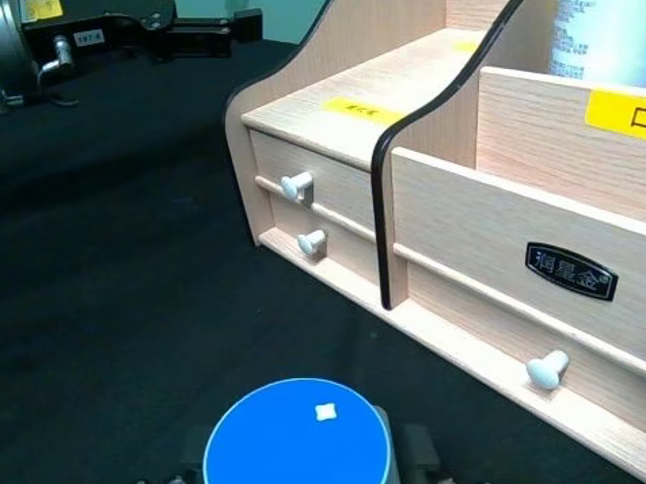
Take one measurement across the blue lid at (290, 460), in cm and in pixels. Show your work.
Real span ≈ 4.7 cm
Endpoints: (204, 460), (388, 460)
Span in pixels = 388 − 204 = 184 px
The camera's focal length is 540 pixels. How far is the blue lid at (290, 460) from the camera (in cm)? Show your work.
Distance from the camera = focal length × real span / span in pixels = 540 × 4.7 / 184 = 13.8 cm
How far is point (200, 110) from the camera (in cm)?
56.2
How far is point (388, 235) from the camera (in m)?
0.237
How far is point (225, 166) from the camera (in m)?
0.442
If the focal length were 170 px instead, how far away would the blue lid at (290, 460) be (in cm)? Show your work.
Distance from the camera = focal length × real span / span in pixels = 170 × 4.7 / 184 = 4.3 cm
